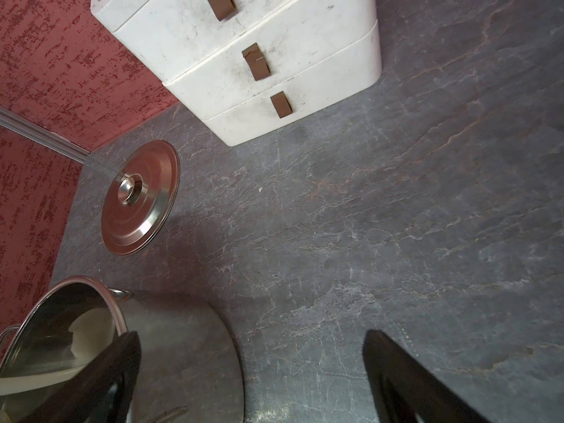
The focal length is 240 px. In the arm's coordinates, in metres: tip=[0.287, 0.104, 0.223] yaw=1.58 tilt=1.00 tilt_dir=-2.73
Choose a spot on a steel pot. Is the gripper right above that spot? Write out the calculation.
Steel pot: at (189, 382)
Spot straight below the gripper: (352, 333)
Offset right in the picture ~ -0.135 m
Offset up in the picture ~ -0.040 m
Picture right, in the arm's axes = (cos(yaw), sin(yaw)) = (cos(1.58), sin(1.58)) = (-0.009, 1.000)
Picture up, in the arm's axes = (-sin(yaw), cos(yaw)) = (-1.000, -0.009)
Move = offset right * picture right + offset up * picture up = -0.135 * (-0.009, 1.000) + (-0.040) * (-1.000, -0.009) = (0.041, -0.135) m
Target = tip + move = (0.287, 0.104) + (0.041, -0.135) = (0.328, -0.031) m
Length of the move = sqrt(0.041**2 + (-0.135)**2) = 0.141 m
Lined up (within 0.02 m)? 0.141 >= 0.02, so no
